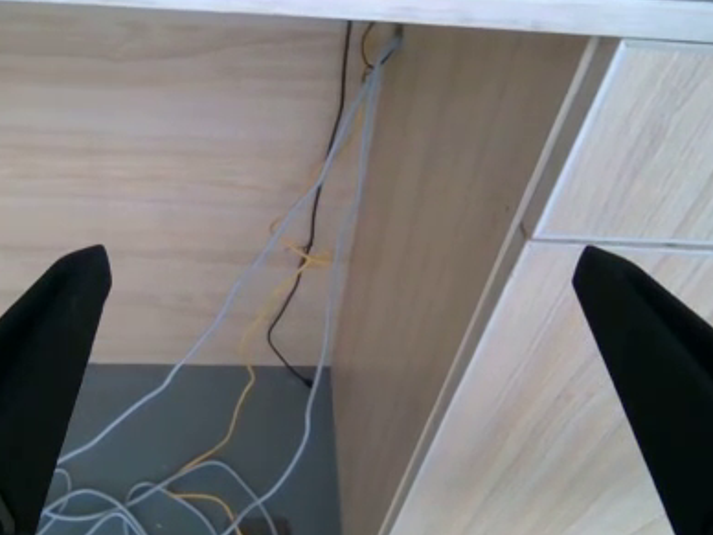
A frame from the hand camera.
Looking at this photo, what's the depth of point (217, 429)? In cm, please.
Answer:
117.5
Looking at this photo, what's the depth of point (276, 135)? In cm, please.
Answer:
90.9
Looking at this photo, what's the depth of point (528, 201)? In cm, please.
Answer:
38.6
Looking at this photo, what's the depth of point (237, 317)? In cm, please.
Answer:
117.7
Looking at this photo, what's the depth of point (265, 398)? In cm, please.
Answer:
122.8
